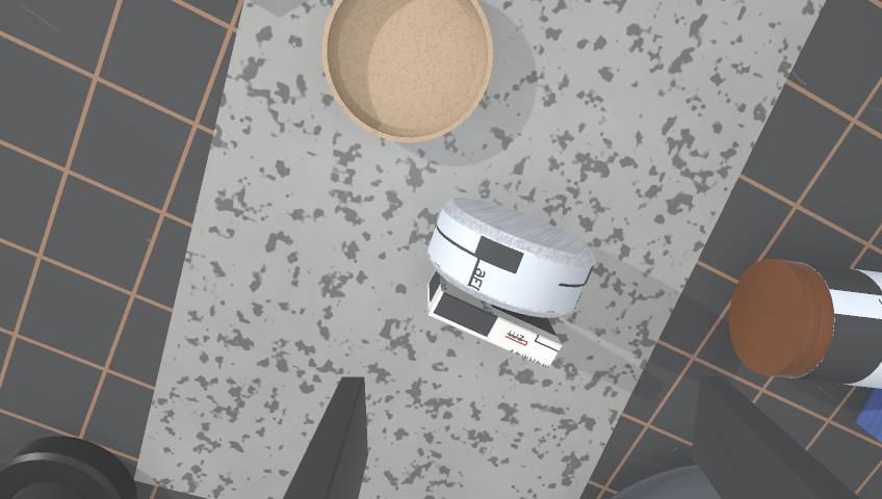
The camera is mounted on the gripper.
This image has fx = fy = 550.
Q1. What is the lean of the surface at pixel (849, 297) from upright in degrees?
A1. 44

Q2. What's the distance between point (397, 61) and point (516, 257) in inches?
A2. 5

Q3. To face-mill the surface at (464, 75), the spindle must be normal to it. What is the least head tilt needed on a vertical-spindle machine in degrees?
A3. 0

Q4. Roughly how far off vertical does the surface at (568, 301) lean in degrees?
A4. 47

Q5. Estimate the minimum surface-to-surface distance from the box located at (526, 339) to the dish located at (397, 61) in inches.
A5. 3

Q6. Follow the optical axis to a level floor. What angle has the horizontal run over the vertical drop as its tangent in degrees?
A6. 17

